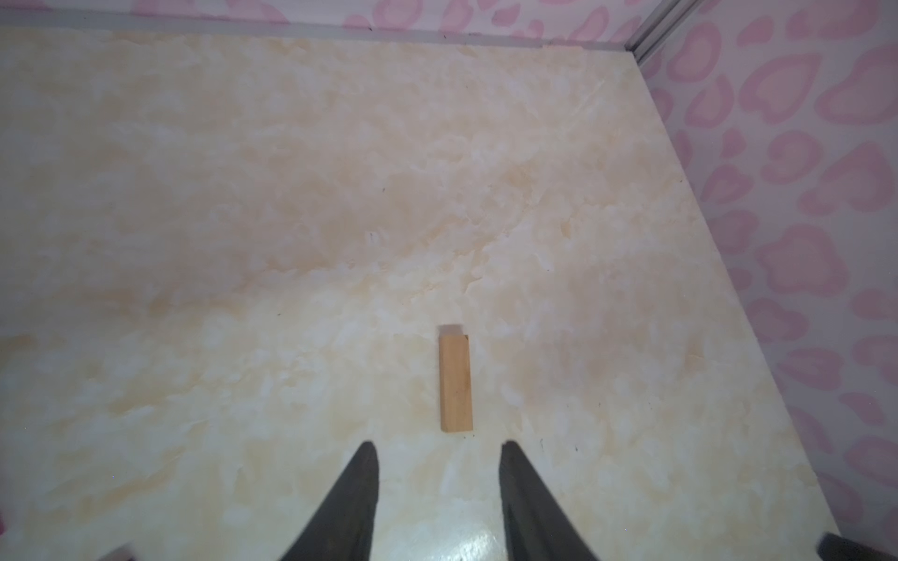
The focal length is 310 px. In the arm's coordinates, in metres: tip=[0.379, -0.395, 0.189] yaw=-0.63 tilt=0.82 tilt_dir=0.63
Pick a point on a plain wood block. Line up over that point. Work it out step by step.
Plain wood block: pixel (456, 384)
Spot straight below the gripper: (370, 410)
Gap right in the image ≈ 0.070 m
Gap up in the image ≈ 0.019 m
Image right, in the arm's axes = (cos(yaw), sin(yaw)) = (cos(-0.63), sin(-0.63)) = (0.808, -0.589)
Image up, in the arm's axes = (-sin(yaw), cos(yaw)) = (0.589, 0.808)
Move = gap right × image right + gap up × image up = 0.070 × (0.808, -0.589) + 0.019 × (0.589, 0.808) = (0.068, -0.026) m
New position = tip + move = (0.379, -0.395) + (0.068, -0.026) = (0.447, -0.421) m
Distance to move = √(0.068² + (-0.026)²) = 0.073 m
Already lined up (within 0.02 m)? 0.073 ≥ 0.02, so no
